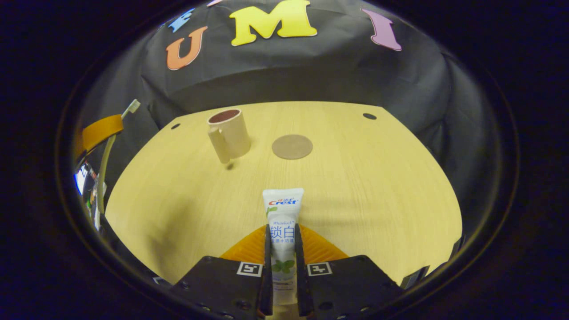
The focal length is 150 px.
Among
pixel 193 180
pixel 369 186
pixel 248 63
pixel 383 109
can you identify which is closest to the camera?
pixel 369 186

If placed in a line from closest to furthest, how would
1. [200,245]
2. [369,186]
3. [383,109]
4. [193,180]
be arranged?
1. [200,245]
2. [369,186]
3. [193,180]
4. [383,109]

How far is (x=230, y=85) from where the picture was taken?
1.607 ft

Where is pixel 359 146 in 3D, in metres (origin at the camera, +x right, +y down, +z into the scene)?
(0.179, -0.050, 0.311)

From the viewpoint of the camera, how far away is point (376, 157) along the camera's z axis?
0.278 m

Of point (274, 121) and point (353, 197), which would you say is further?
point (274, 121)

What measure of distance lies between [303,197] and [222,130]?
206mm

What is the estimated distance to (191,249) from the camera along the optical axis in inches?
6.11

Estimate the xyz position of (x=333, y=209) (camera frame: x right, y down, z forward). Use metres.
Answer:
(0.074, 0.080, 0.205)

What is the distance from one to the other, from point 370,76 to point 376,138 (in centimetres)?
33.3

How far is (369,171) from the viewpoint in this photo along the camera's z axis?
25.1 centimetres

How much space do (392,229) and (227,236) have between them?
0.263 meters

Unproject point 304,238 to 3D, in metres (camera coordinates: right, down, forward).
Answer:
(0.017, 0.076, 0.110)

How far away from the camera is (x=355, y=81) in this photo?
425mm

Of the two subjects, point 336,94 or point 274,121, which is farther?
point 336,94

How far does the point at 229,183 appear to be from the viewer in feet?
0.846

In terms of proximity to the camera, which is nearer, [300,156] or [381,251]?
[381,251]

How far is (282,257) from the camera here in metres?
0.103

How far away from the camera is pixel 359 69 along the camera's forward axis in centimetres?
37.5

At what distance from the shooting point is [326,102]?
0.528m

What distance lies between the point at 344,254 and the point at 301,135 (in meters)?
0.319

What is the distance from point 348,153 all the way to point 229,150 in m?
0.262

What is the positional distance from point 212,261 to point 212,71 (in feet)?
2.283
